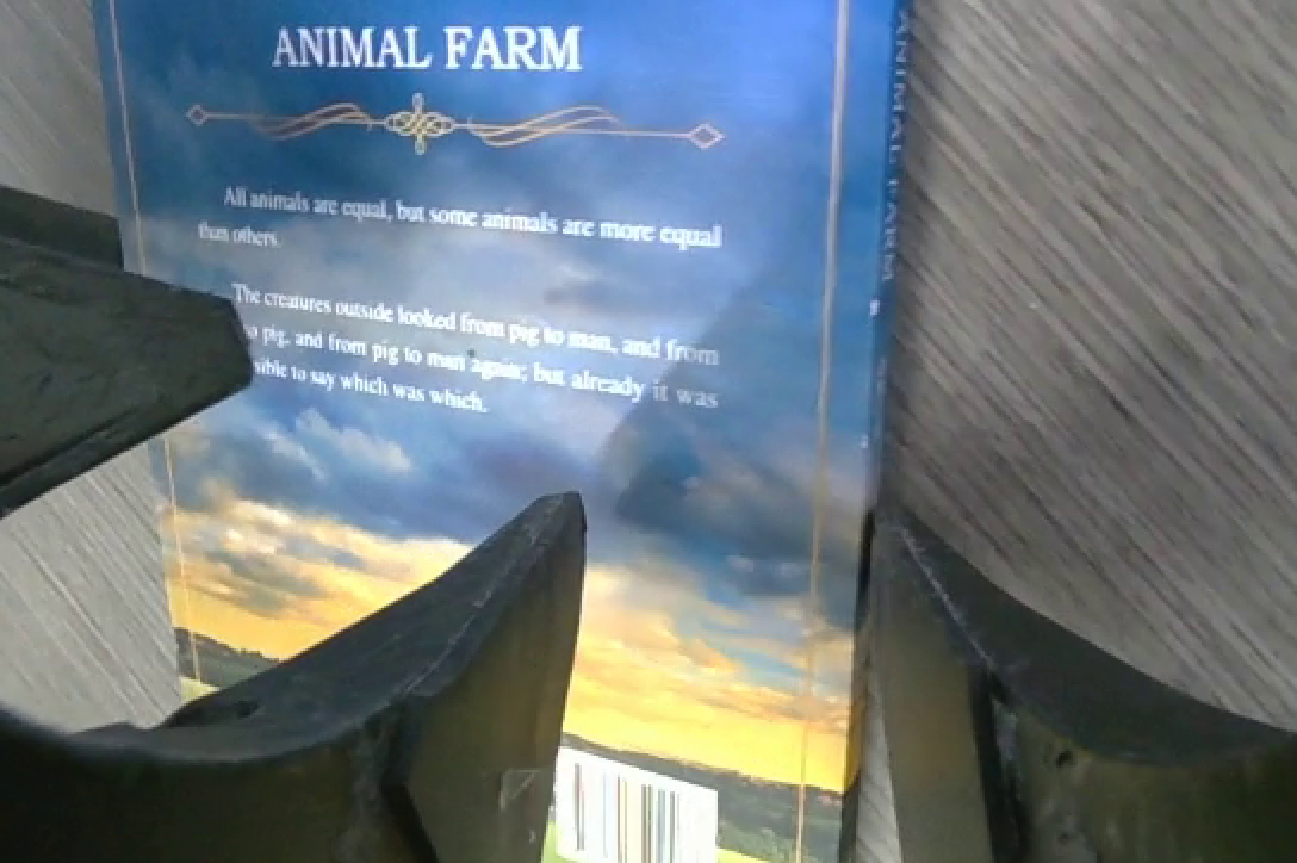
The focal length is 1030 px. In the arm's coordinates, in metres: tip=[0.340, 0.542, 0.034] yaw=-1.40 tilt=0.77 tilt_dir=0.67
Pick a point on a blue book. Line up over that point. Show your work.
Blue book: at (506, 53)
Going straight down, the gripper lands at: (730, 512)
Offset right in the image ≈ -0.033 m
Offset up in the image ≈ 0.066 m
Image right, in the arm's axes = (cos(yaw), sin(yaw)) = (cos(-1.40), sin(-1.40)) = (0.170, -0.985)
Image up, in the arm's axes = (-sin(yaw), cos(yaw)) = (0.985, 0.170)
Move = offset right × image right + offset up × image up = -0.033 × (0.170, -0.985) + 0.066 × (0.985, 0.170) = (0.059, 0.044) m
Goal = tip + move = (0.340, 0.542) + (0.059, 0.044) = (0.399, 0.586) m
Length of the move = √(0.059² + 0.044²) = 0.074 m
Already lined up (within 0.02 m)? 0.074 ≥ 0.02, so no
